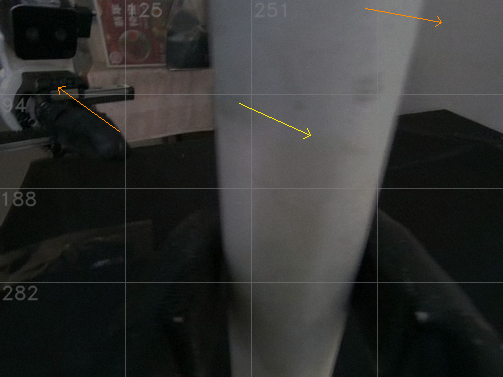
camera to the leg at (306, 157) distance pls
approximately 2.1 in
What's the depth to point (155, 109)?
approximately 28.9 in
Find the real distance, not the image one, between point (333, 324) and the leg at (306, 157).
approximately 1.8 in
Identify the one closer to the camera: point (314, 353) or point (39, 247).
point (314, 353)
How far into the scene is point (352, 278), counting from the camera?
approximately 2.8 in
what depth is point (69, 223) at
approximately 15.4 in
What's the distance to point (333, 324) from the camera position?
approximately 3.0 in
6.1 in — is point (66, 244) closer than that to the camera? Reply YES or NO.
NO
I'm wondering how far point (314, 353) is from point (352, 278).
approximately 0.9 in
